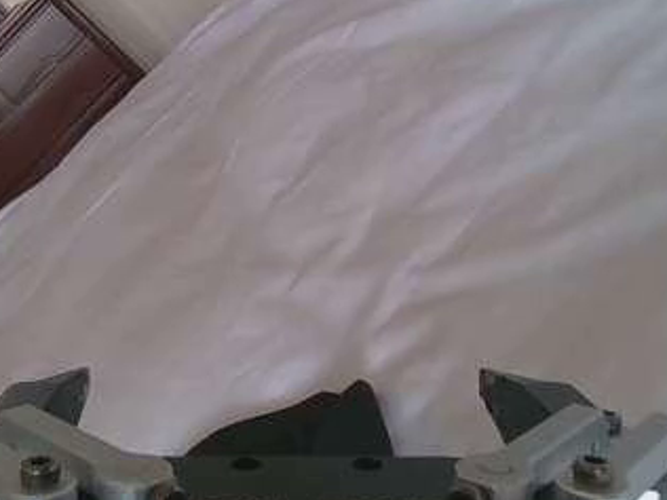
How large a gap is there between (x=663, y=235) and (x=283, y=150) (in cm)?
36.3

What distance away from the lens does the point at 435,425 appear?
360 millimetres

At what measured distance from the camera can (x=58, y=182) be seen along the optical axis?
1.263 m

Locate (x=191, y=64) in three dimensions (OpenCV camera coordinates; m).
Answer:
(-0.221, -0.288, 1.259)

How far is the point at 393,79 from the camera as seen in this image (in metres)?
0.605

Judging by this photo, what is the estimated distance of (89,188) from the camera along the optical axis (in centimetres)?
105.5

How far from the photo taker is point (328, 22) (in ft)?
2.592

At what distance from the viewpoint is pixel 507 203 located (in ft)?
1.393

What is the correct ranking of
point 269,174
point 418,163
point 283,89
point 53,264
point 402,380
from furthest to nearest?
point 53,264
point 283,89
point 269,174
point 418,163
point 402,380

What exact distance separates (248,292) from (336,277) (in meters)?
0.082

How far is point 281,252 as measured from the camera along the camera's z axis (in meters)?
0.549

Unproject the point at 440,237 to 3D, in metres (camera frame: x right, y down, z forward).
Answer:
(0.055, -0.007, 0.446)

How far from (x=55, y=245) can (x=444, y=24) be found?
1.882 ft

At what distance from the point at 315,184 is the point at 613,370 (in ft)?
1.004

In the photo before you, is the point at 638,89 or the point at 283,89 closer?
the point at 638,89

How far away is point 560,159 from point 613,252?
3.27 inches

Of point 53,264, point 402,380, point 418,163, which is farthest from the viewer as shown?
point 53,264

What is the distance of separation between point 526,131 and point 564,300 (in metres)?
0.132

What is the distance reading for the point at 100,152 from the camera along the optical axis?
3.912ft

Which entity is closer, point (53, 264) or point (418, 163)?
point (418, 163)

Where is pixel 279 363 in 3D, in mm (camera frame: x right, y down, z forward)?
(-31, 63, 465)

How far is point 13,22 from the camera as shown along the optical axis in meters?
2.688
